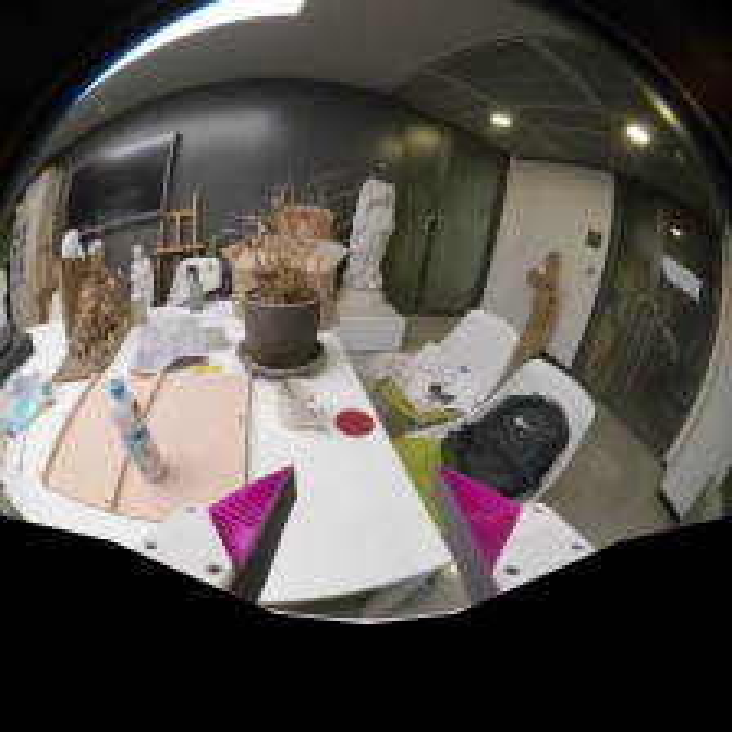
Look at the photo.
- So how far is the spot at (x=455, y=240) from the table at pixel (x=328, y=491)?
A. 369 cm B. 177 cm
- A
- Which one is less deep in the scene, the spot at (x=285, y=155) or the bottle at pixel (x=135, y=429)?
A. the bottle at pixel (x=135, y=429) B. the spot at (x=285, y=155)
- A
- Estimate depth: the table at pixel (x=328, y=491).
A. 32 cm B. 71 cm C. 48 cm D. 21 cm
- C
- What's the spatial distance between the spot at (x=285, y=155) and the bottle at pixel (x=135, y=429)?
A. 153 cm B. 275 cm
- B
